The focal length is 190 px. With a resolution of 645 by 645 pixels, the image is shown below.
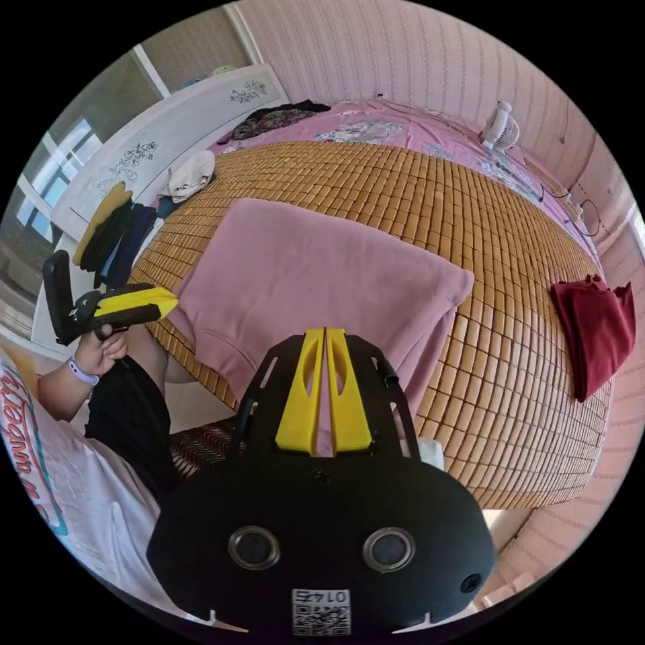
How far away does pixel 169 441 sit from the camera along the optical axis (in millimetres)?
305

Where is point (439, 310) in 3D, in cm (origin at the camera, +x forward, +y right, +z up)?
(23.0, 15.9, 2.7)

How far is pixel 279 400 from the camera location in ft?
0.238

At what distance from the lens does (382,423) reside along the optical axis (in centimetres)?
6.3

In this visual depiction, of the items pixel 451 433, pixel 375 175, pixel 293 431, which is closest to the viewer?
pixel 293 431

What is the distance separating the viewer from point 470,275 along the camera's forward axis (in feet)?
0.740

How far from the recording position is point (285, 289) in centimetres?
28.6

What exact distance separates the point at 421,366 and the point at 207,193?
2.555 feet

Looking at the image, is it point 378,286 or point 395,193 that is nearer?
point 378,286

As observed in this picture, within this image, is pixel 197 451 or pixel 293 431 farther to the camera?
pixel 197 451

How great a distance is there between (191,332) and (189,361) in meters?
0.053

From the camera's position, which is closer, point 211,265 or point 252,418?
point 252,418

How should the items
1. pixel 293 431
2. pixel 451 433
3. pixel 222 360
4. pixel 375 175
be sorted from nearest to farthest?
pixel 293 431, pixel 451 433, pixel 222 360, pixel 375 175

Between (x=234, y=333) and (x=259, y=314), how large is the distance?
0.054m

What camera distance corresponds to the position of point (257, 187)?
416 millimetres

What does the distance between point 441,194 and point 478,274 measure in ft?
0.738

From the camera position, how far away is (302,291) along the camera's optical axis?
281 millimetres

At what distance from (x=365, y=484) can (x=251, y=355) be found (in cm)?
25.5

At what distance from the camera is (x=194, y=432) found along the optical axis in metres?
0.387

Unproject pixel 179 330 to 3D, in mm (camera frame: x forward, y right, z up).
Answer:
(316, -295, -3)

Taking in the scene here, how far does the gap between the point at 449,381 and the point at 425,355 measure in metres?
0.056

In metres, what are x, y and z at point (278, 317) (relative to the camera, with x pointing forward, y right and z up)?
(0.278, -0.069, 0.018)

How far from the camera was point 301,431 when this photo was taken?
0.062 m
